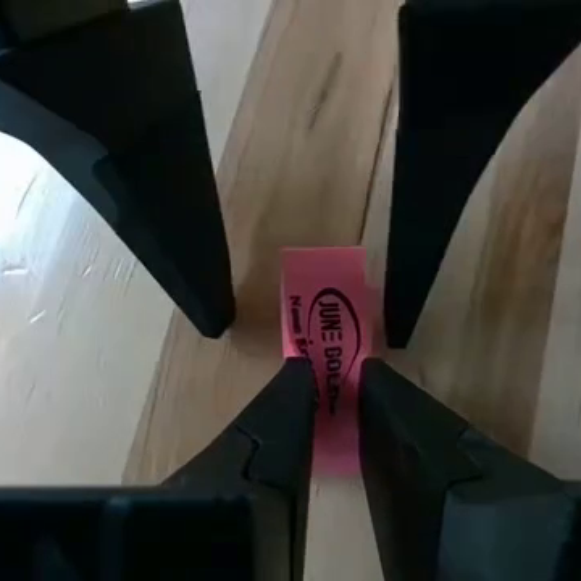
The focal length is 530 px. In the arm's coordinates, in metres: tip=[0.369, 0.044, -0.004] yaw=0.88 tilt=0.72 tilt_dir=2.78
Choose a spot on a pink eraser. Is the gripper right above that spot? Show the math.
Pink eraser: at (321, 323)
Spot straight below the gripper: (346, 390)
Offset right in the image: about -0.004 m
Offset up in the image: about 0.015 m
Image right, in the arm's axes = (cos(yaw), sin(yaw)) = (cos(0.88), sin(0.88)) = (0.637, 0.771)
Image up, in the arm's axes = (-sin(yaw), cos(yaw)) = (-0.771, 0.637)
Move = offset right * image right + offset up * image up = -0.004 * (0.637, 0.771) + 0.015 * (-0.771, 0.637) = (-0.014, 0.006) m
Target = tip + move = (0.369, 0.044) + (-0.014, 0.006) = (0.355, 0.050) m
Distance to move = sqrt((-0.014)^2 + 0.006^2) = 0.015 m
Lined up (within 0.02 m)? 0.015 < 0.02, so yes
